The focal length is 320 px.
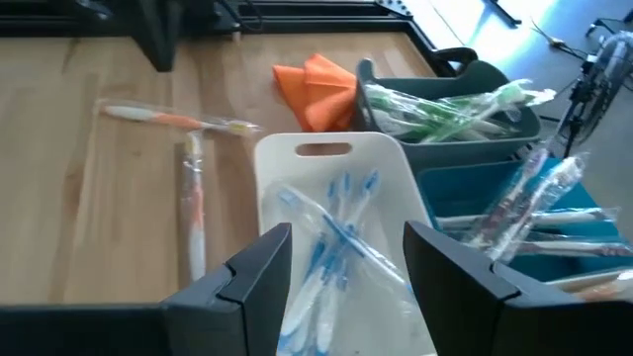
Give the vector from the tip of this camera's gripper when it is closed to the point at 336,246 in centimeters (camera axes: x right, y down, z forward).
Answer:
(0.2, 4.2, 17.1)

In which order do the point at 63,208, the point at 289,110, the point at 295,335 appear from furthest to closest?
the point at 289,110 > the point at 63,208 > the point at 295,335

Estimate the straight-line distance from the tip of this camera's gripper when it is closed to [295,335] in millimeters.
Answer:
163

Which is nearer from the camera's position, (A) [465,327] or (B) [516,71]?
(A) [465,327]

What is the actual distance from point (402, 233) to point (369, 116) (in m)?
0.131

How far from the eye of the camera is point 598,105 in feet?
4.793

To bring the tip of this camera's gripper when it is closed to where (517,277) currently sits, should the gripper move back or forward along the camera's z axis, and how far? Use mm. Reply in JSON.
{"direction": "back", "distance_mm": 43}

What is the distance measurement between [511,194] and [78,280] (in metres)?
0.408

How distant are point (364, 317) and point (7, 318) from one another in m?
0.273

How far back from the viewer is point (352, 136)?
31.3 cm

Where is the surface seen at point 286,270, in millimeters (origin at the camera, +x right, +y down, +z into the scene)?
(-10, 27, 91)

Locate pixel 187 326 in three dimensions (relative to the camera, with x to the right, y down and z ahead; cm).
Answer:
(-1.7, 1.9, 3.9)

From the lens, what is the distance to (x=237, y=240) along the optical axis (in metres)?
0.308

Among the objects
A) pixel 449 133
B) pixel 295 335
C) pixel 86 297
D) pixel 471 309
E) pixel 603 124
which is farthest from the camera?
pixel 603 124

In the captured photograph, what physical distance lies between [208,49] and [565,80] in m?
2.618

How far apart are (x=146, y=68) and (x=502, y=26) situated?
2983mm

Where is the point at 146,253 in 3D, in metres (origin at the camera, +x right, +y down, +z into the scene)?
(-0.159, 0.069, 0.288)

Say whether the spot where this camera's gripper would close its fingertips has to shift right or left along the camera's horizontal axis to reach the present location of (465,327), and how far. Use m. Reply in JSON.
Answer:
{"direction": "right", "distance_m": 0.020}

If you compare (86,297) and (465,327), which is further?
(86,297)

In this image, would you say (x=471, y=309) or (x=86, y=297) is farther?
(x=86, y=297)

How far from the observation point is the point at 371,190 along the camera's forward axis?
312mm

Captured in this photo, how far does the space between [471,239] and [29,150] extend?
0.462 meters

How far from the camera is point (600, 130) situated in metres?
1.986

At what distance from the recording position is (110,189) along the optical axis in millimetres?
319

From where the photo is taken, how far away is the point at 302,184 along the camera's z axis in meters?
0.337

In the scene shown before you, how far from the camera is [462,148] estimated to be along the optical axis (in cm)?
32.7

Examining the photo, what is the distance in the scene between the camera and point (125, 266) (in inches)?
10.96
